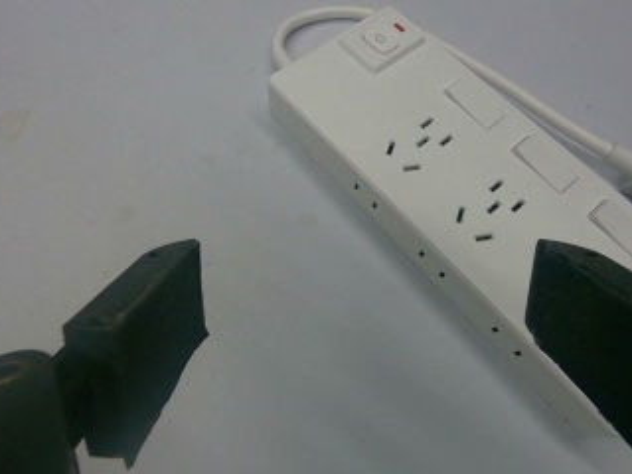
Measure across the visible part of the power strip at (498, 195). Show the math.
True size ≈ 8.7 cm
Opposite edges: (425, 272), (552, 139)
Size in the image = √((552 - 425)² + (272 - 139)²) = 184 px
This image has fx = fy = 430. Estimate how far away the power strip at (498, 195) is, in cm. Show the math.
Depth = focal length · true size / size in the image = 430 · 8.7 / 184 = 20.3 cm
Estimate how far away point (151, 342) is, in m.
0.074
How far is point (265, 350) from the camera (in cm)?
18.4
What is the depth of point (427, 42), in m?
0.222
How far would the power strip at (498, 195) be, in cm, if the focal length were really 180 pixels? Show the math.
Depth = focal length · true size / size in the image = 180 · 8.7 / 184 = 8.5 cm
